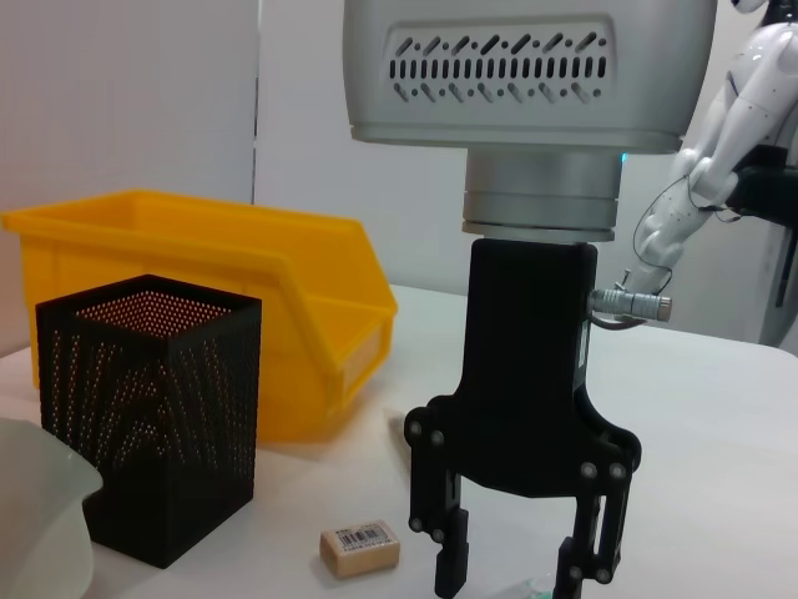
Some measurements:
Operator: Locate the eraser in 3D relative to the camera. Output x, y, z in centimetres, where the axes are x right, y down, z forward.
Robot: (-1.0, 11.1, 34.5)
